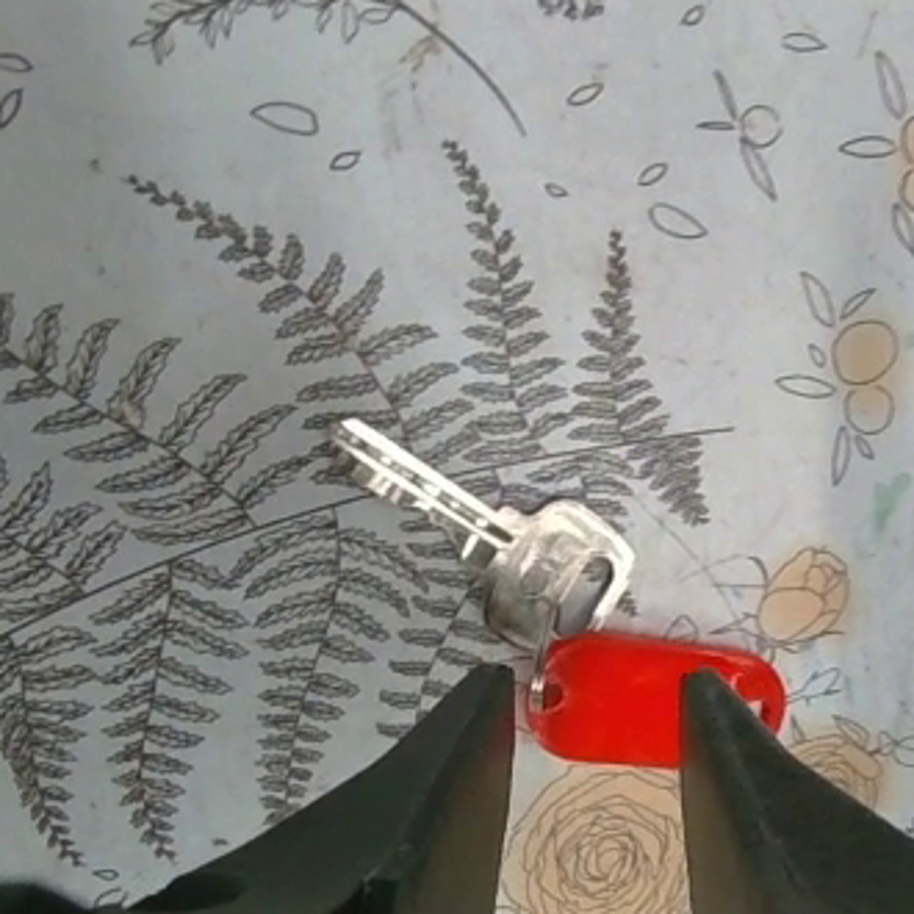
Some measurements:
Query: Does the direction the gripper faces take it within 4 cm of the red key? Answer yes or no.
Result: Yes.
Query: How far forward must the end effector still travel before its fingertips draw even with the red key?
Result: 1.3 cm.
